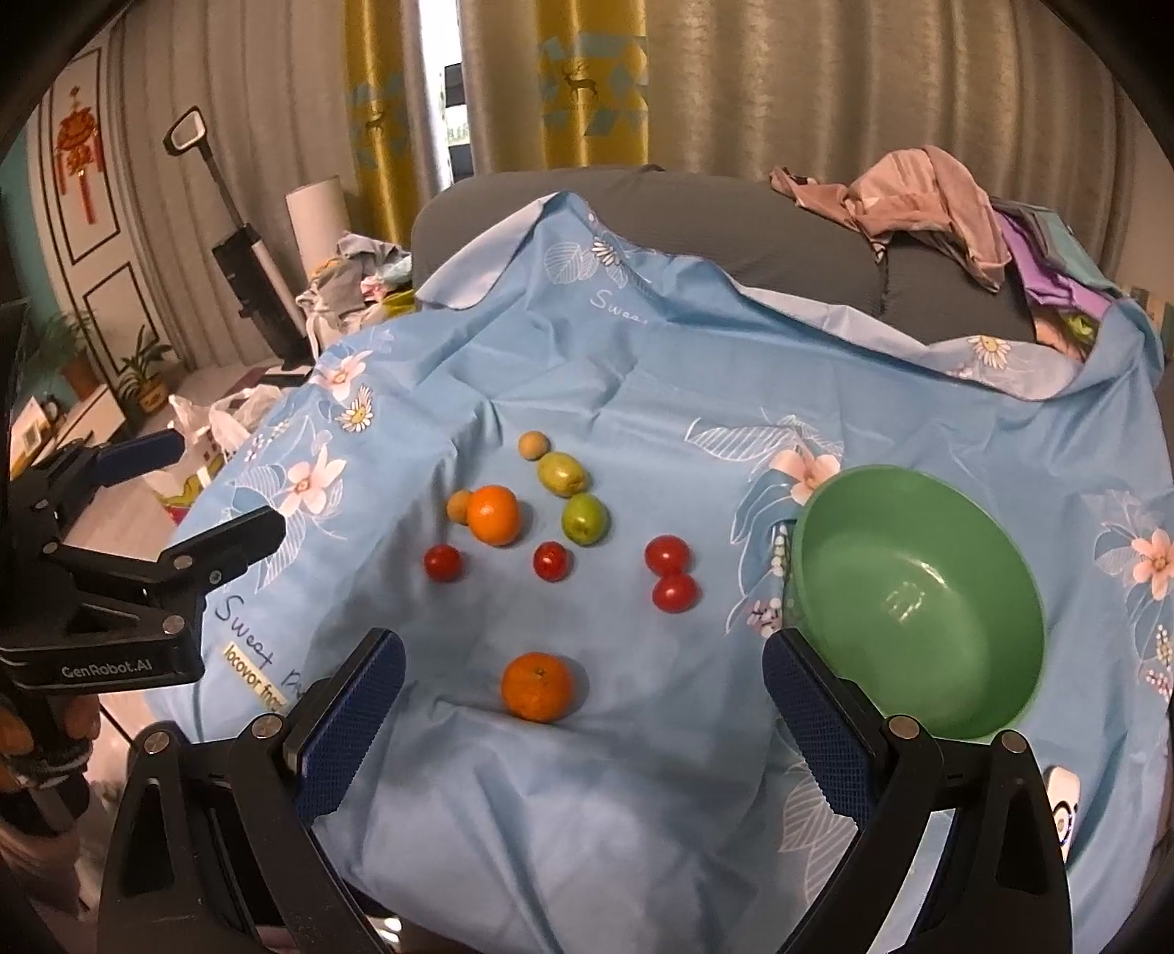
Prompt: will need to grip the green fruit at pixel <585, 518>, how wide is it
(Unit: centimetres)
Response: 3.5 centimeters

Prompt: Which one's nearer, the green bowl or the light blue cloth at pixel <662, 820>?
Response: The light blue cloth

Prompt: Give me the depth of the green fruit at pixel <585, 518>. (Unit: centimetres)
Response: 32.4 centimeters

